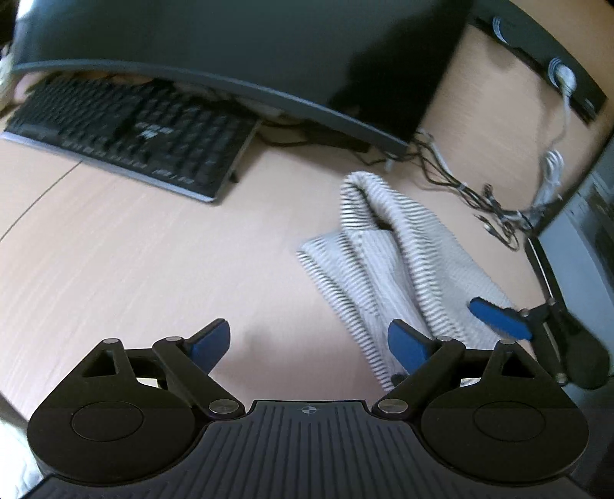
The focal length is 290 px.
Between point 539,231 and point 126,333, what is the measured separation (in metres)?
0.661

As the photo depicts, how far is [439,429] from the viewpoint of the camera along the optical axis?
5.1 centimetres

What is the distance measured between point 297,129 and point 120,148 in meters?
0.274

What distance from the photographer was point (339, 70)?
0.244 meters

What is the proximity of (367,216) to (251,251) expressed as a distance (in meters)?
0.110

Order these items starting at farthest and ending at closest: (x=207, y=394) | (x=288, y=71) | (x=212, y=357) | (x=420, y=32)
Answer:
(x=288, y=71) > (x=420, y=32) > (x=212, y=357) > (x=207, y=394)

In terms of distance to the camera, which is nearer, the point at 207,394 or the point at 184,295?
the point at 207,394

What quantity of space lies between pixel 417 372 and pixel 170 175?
28.1 cm

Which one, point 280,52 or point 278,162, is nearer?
point 280,52

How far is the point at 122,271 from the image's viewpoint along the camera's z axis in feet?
0.641

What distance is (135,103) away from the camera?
0.911 feet

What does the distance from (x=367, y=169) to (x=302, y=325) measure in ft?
0.964

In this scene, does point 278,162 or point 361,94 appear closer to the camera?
point 361,94

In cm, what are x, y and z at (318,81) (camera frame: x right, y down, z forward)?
(1.0, -17.8, 25.6)

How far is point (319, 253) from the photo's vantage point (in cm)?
25.2

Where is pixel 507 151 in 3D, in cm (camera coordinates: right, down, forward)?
(38.0, -20.3, 42.9)

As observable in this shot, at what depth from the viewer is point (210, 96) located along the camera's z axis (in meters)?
0.349

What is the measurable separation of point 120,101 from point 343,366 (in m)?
0.397

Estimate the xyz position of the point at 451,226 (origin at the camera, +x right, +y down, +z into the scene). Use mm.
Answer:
(222, -48, 410)

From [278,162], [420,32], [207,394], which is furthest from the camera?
[278,162]

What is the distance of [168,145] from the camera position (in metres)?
0.270

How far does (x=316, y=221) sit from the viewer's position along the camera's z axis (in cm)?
31.4

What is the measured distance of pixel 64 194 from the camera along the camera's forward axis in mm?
217
